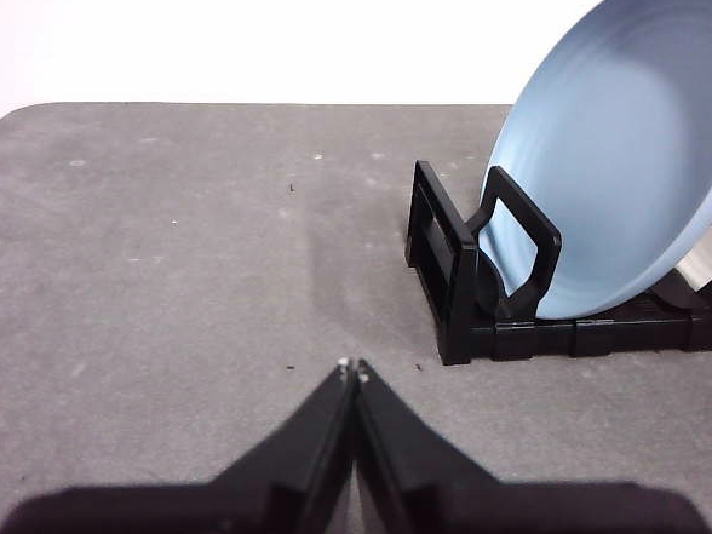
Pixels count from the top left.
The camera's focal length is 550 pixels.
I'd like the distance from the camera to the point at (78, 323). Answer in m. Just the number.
0.331
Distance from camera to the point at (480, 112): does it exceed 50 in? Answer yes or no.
No
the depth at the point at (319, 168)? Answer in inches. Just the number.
21.6
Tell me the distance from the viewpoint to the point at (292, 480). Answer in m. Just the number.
0.079
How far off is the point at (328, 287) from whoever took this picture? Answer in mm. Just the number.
376
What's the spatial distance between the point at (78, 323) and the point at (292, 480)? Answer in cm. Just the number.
29.8
